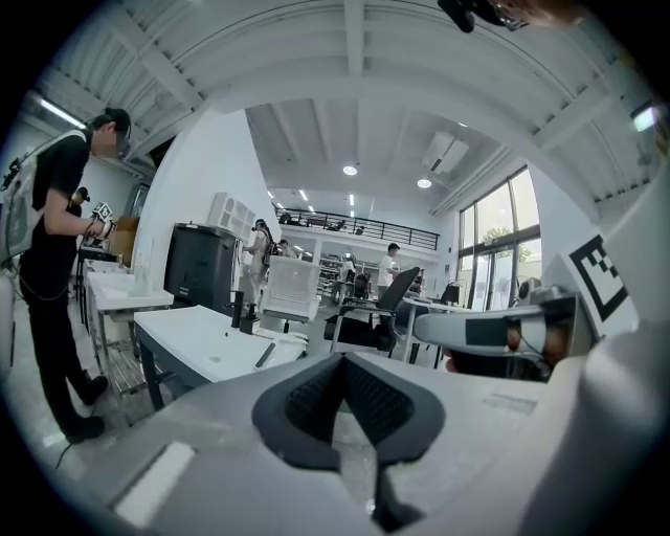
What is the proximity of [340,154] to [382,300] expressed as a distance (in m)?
5.93

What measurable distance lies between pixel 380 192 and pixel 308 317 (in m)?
5.84

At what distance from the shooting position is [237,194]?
8.731ft

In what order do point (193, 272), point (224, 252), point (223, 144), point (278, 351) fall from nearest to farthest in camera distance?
point (278, 351)
point (193, 272)
point (224, 252)
point (223, 144)

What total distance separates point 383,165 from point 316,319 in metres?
5.67

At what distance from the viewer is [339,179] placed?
5701 millimetres

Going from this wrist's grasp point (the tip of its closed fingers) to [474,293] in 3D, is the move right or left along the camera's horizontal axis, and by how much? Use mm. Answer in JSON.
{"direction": "right", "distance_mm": 3946}

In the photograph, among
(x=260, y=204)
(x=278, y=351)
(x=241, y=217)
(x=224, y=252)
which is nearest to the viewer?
(x=278, y=351)

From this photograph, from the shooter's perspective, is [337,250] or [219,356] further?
[337,250]

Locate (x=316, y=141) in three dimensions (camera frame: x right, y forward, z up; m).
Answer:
(-0.734, 4.685, 4.574)

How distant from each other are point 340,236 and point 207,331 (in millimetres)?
5628

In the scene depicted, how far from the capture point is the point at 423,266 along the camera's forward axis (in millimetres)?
5727

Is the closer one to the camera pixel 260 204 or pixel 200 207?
pixel 200 207

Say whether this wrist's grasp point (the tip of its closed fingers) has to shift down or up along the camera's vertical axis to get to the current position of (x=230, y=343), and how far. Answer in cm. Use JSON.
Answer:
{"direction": "down", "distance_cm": 22.9}

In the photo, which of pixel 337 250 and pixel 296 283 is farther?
pixel 337 250

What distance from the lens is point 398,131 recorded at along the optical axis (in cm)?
357.5

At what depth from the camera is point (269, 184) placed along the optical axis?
598.0 centimetres

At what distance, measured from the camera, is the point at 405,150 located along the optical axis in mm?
4118

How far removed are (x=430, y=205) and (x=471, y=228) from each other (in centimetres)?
191.9

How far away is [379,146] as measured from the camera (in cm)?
428.8

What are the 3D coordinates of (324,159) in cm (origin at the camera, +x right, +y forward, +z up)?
(-53.0, 552.4, 440.9)

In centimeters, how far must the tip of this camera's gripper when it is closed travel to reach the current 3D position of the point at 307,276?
123.0

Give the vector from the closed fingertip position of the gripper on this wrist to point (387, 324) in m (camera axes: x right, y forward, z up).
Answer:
(0.339, 0.917, -0.318)

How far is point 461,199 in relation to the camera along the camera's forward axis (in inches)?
174.65

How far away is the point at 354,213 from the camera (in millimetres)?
6342

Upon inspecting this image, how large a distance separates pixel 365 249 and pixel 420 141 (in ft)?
13.46

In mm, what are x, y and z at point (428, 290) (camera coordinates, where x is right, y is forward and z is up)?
(3531, 5589, -789)
